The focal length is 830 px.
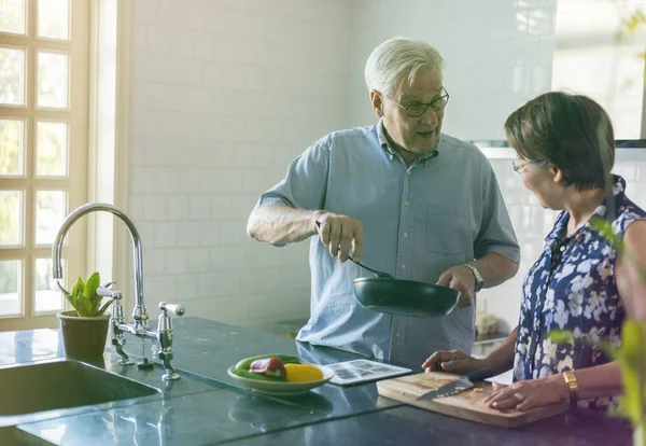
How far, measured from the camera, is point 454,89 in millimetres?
4637

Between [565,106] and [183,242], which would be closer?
[565,106]

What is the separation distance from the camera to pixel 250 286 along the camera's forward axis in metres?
4.87

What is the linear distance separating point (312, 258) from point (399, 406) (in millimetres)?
938

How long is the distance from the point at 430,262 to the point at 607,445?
1127 mm

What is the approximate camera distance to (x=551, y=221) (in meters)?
4.10

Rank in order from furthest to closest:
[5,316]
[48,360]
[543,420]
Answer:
[5,316]
[48,360]
[543,420]

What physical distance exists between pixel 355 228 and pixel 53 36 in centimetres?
268

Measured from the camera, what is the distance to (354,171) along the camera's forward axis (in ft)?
9.25

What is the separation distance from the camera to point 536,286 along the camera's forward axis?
6.94 ft

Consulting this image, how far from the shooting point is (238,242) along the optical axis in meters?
4.80

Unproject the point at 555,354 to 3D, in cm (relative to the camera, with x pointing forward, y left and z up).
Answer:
(202, -56, -32)

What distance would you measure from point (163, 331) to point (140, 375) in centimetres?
14

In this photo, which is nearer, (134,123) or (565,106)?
(565,106)

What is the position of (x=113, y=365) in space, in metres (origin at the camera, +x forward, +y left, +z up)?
(2.47, 0.62, -0.42)

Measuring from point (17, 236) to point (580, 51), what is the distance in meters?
2.83

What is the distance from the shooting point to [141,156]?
4.37m

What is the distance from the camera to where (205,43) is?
459 centimetres

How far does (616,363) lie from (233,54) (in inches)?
132

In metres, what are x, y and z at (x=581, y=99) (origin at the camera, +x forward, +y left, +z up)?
(2.00, -0.62, 0.30)

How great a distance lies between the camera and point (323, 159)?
2844 mm

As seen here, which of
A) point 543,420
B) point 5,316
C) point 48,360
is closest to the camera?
point 543,420

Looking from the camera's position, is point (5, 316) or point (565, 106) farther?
point (5, 316)
